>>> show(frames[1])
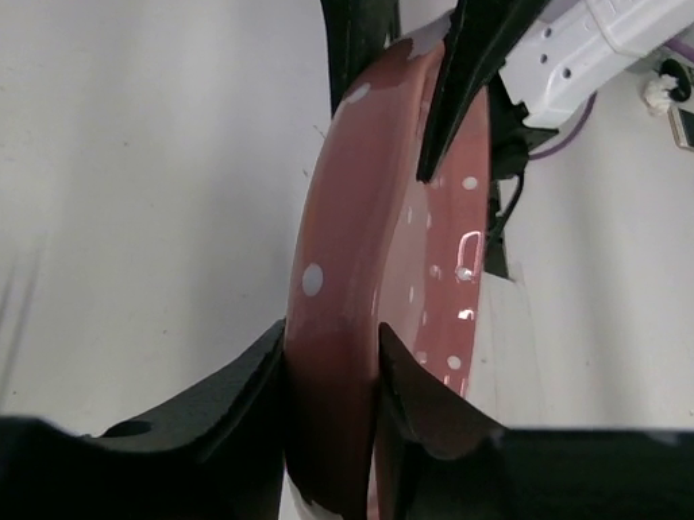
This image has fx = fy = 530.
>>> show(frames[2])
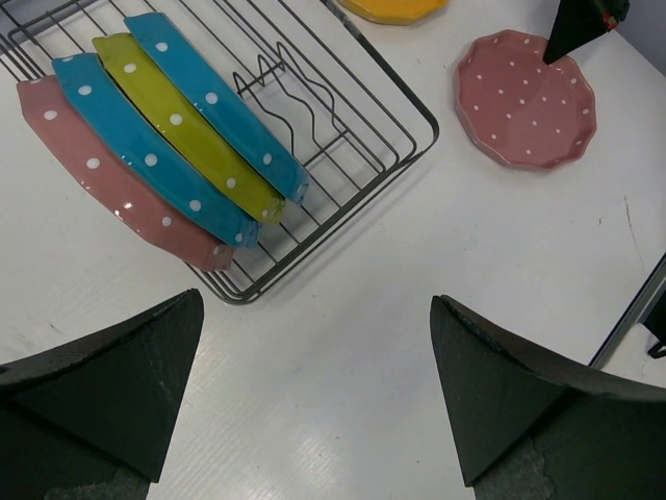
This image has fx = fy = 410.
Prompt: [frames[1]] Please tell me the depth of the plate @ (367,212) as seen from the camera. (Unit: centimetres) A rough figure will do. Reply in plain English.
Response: Somewhere near 11 cm.

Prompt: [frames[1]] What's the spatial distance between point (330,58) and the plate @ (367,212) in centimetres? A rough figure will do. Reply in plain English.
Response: They're about 5 cm apart.

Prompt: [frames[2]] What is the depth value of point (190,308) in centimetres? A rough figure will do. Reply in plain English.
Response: It's about 14 cm away.

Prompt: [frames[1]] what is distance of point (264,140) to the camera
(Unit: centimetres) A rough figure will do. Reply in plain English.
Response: Estimated at 50 cm.

